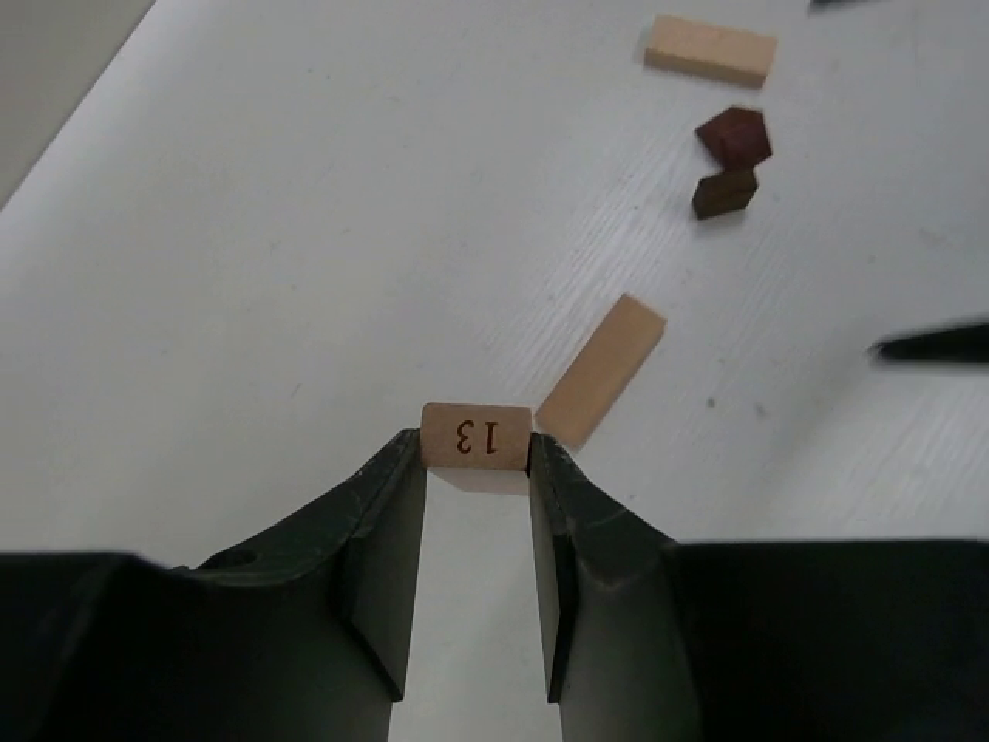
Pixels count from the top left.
(1) Can u tell how long the short tan block seen at (461, 436) is
Solution: 2.5 cm
(2) the short tan block seen at (461, 436) how wide
Solution: 1.4 cm
(3) Between the short tan block seen at (461, 436) and the dark reddish-brown block seen at (736, 138), how far is it?
Solution: 30.1 cm
(4) Give me the range from the camera to the light tan wooden block seen at (626, 336).
Solution: 34.5 cm
(5) Give me the range from the camera to the short tan block seen at (461, 436).
Solution: 13.8 cm
